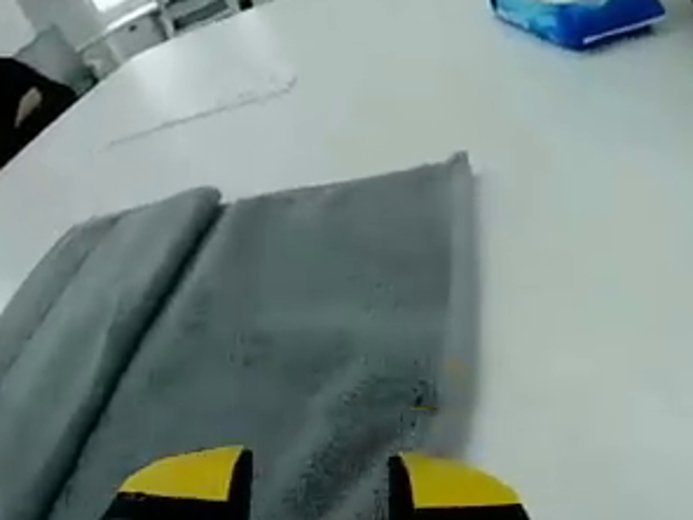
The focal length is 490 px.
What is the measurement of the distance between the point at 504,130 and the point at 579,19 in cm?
14.6

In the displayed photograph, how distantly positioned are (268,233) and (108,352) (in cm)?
12.1

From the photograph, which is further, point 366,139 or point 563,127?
point 366,139

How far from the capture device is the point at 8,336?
1.011ft

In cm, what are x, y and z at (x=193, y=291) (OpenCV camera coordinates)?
(-9.1, 2.0, 28.5)

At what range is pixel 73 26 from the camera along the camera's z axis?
3241 mm

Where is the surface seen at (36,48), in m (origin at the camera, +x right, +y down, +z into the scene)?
(-1.545, -1.040, 1.948)

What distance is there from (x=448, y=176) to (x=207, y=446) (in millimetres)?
197

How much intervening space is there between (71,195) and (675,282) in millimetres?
580

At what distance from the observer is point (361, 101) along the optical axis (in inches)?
16.25

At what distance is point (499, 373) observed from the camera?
0.591 feet

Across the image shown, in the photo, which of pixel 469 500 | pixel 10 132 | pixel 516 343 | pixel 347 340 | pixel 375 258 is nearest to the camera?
pixel 469 500

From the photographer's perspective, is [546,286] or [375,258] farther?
[375,258]

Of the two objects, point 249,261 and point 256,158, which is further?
point 256,158

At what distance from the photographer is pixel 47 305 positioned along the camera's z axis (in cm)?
32.1

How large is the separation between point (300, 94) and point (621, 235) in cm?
35.8

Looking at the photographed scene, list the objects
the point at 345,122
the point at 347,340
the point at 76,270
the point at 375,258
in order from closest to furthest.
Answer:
the point at 347,340
the point at 375,258
the point at 76,270
the point at 345,122

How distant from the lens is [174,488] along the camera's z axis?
8.9cm

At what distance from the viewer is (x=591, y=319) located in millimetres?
181

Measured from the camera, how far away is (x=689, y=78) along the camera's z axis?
270mm

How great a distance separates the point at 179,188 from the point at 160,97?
1.230 ft

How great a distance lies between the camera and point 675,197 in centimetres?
20.6

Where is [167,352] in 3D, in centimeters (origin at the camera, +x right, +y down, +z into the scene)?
(-9.5, 5.1, 25.1)
